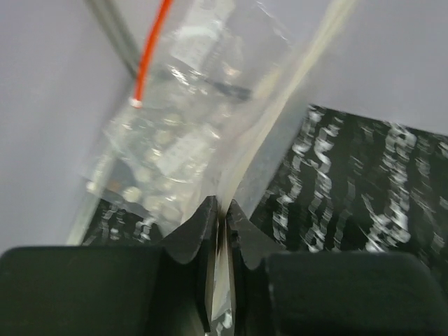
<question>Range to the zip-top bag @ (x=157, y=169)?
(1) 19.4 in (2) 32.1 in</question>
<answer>(1) 19.4 in</answer>
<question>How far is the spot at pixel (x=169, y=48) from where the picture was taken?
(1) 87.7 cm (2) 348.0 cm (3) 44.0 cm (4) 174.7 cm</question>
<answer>(3) 44.0 cm</answer>
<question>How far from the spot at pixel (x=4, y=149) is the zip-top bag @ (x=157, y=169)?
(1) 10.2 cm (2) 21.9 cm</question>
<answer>(2) 21.9 cm</answer>
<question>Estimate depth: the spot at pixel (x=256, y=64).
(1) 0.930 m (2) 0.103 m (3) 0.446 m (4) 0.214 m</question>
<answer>(3) 0.446 m</answer>
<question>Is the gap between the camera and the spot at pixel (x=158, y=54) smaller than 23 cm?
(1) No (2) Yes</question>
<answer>(1) No</answer>
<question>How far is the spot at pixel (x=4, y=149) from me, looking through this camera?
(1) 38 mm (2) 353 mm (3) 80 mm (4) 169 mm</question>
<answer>(2) 353 mm</answer>
